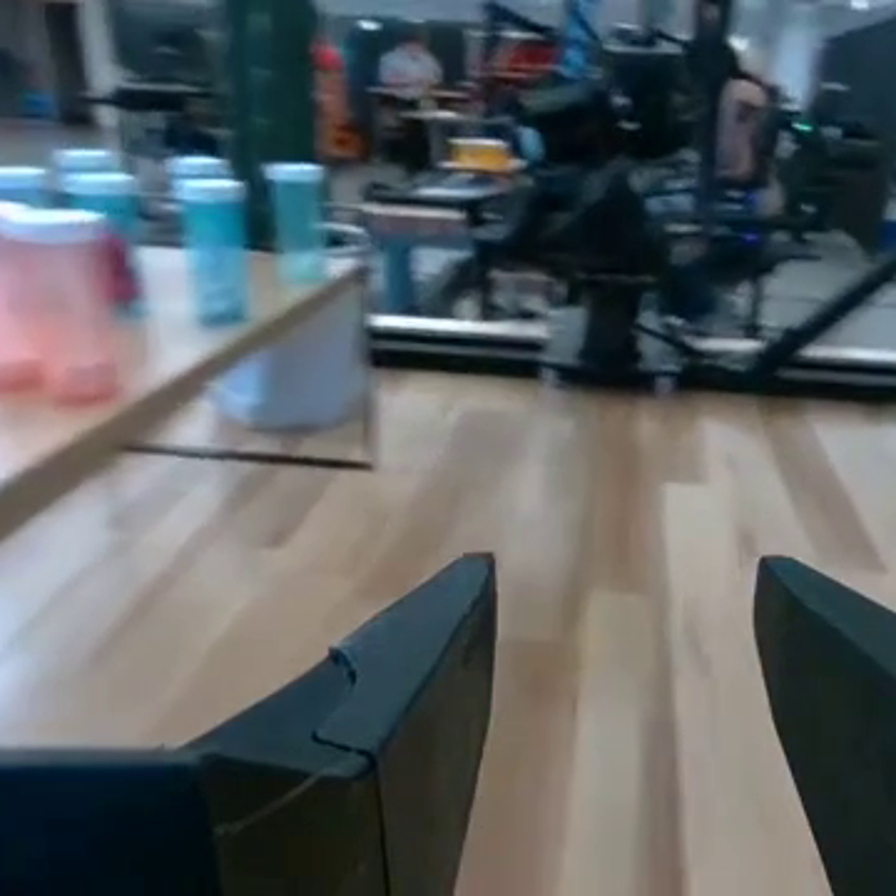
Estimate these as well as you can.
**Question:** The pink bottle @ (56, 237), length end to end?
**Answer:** 0.063 metres

